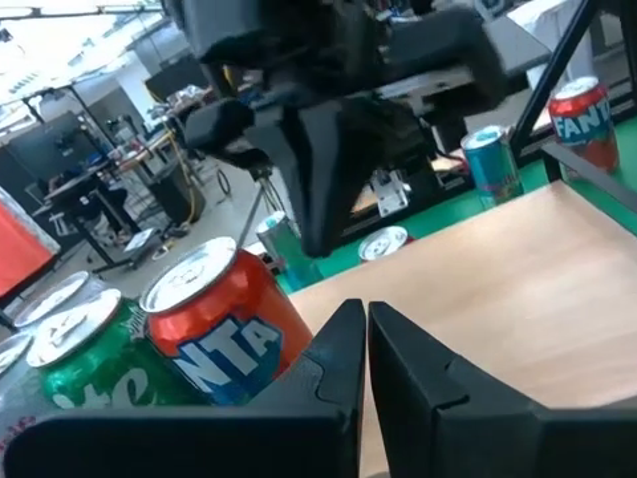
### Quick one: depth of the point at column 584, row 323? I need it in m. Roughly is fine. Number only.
0.22

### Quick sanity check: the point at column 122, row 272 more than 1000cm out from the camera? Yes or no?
No

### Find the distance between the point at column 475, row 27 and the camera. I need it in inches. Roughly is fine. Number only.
7

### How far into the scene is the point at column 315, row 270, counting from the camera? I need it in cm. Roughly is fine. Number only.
66

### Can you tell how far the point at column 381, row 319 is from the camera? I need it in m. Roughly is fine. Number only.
0.09

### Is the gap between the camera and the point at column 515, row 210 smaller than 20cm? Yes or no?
No

